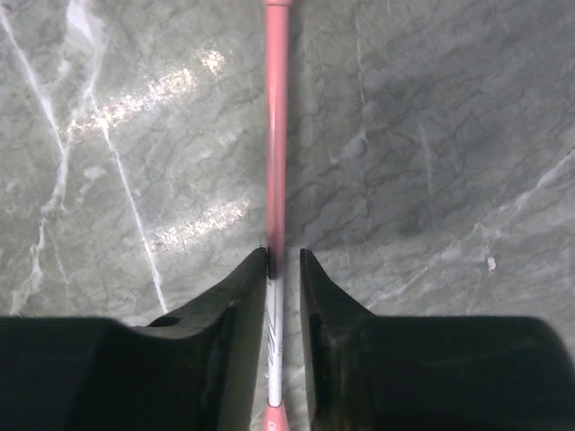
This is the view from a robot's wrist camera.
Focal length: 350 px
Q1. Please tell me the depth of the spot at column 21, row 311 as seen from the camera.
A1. Its depth is about 18.1 cm.

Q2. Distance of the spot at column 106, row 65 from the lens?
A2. Looks like 12.5 cm.

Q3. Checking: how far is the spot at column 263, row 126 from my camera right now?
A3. Roughly 13.2 cm from the viewpoint.

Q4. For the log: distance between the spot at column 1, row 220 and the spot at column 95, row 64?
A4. 8.9 cm

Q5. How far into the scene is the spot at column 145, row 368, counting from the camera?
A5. About 4.2 cm.

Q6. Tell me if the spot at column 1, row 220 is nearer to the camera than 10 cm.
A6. No.

